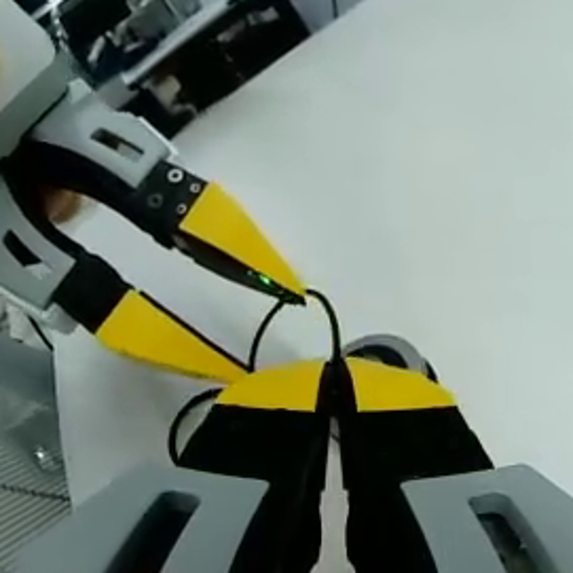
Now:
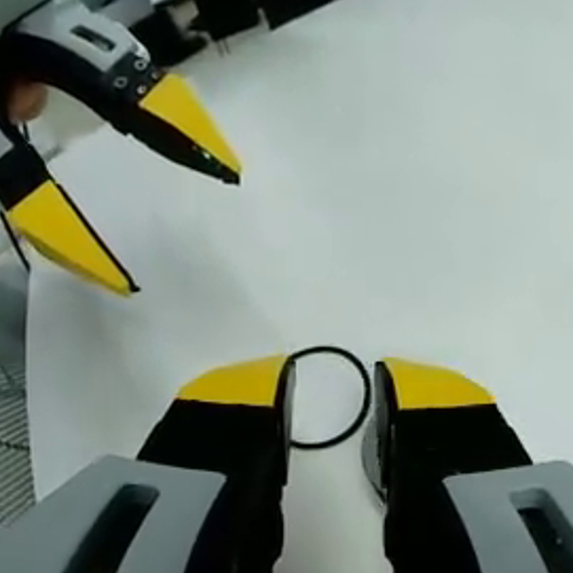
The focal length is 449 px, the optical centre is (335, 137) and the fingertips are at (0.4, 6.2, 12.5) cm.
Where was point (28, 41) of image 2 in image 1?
[50, 149]
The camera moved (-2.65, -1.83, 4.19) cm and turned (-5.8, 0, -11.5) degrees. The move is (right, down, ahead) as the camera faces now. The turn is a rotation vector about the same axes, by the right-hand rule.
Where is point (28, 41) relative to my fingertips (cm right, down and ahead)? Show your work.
Match in image 1: (50, 149)
Lens distortion: too large to triangulate
Estimated depth ≈ 16.1 cm
Right of the camera ≈ -13.5 cm
Down from the camera ≈ -4.2 cm
From the fingertips = (right, down, depth) − fingertips = (-13.5, -4.2, 16.1) − (0.4, 6.2, 12.5) = (-13.9, -10.4, 3.6) cm
Would closing now pinch that exact spot? no
